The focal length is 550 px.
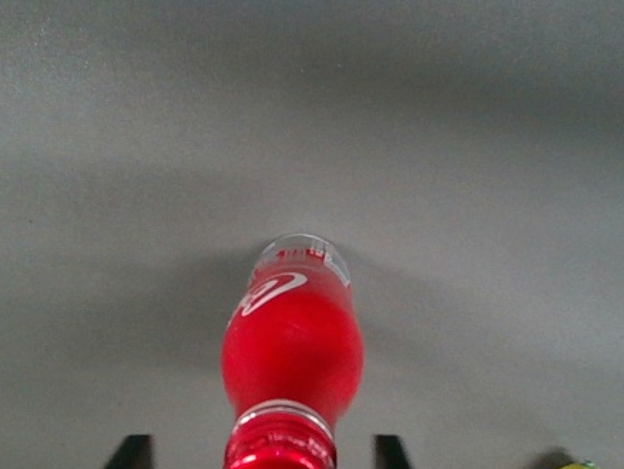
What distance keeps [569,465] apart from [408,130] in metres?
0.213

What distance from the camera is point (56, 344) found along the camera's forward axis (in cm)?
30.4

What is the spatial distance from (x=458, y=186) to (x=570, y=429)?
158 millimetres

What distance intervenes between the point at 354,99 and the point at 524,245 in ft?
0.390

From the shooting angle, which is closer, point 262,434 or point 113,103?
point 262,434

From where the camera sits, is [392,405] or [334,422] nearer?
[334,422]

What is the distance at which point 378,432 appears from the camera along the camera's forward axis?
1.030 ft

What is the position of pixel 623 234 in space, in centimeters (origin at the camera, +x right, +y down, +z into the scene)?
(16.4, 0.0, 29.4)

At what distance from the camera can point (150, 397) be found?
310 mm

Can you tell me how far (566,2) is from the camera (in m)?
0.275

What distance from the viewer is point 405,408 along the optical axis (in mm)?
312

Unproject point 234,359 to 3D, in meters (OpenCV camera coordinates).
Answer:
(-0.024, 0.038, 0.163)

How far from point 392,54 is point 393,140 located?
41 millimetres

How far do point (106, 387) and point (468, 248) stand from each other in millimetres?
218

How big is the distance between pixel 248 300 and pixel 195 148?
0.417 feet

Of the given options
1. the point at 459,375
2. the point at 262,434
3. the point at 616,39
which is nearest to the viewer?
the point at 262,434

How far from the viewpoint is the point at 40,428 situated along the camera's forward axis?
314 mm

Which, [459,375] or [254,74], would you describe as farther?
[459,375]

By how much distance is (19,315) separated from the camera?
301 millimetres

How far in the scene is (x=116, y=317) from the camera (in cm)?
30.2

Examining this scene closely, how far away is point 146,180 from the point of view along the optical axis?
0.946 ft

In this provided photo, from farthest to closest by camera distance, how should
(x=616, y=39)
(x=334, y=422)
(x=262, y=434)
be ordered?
(x=616, y=39) → (x=334, y=422) → (x=262, y=434)

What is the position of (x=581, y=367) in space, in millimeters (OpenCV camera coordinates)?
(151, 74, 307)
